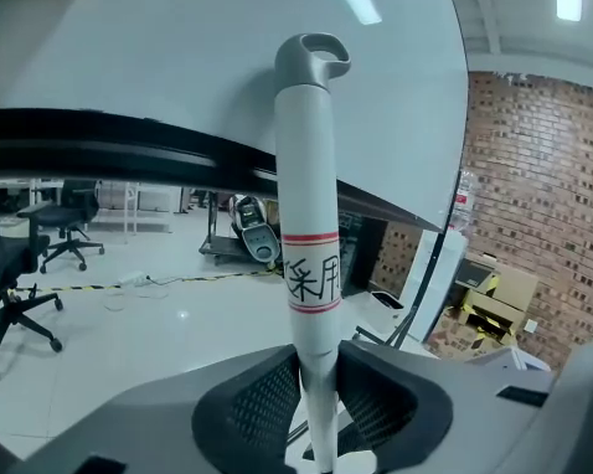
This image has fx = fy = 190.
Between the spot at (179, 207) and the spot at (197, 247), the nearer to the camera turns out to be the spot at (197, 247).
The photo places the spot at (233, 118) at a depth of 7.2 cm.
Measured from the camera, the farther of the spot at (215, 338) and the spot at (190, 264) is the spot at (190, 264).
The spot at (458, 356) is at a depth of 84.1 cm.
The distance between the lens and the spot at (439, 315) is 104.2 cm.
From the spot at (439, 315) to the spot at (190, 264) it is 220.4 cm.
